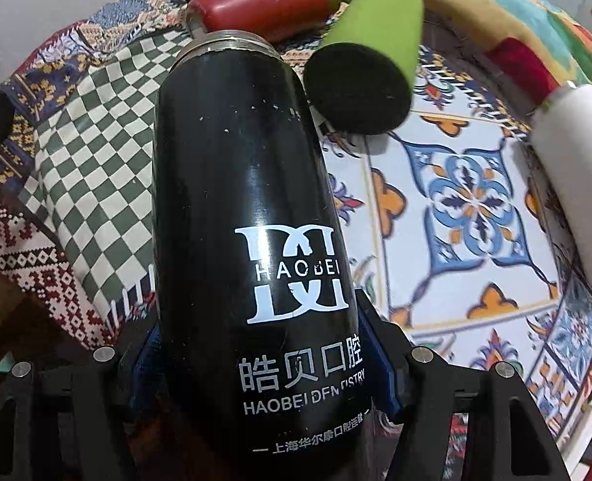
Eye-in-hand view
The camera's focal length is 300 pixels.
Question: Work out how far the black cup near <249, 208> is from the green cup near <367, 57>. Round it.
Answer: Roughly 11 centimetres in a straight line.

Question: So how much further back is the spot at <68, 326> than the black cup near <249, 208>, then? Round it.
Answer: Something like 15 centimetres.

Question: I want to know how far the spot at <78, 322> is from the spot at <12, 298>. Round it.
Answer: About 12 centimetres, straight-line.

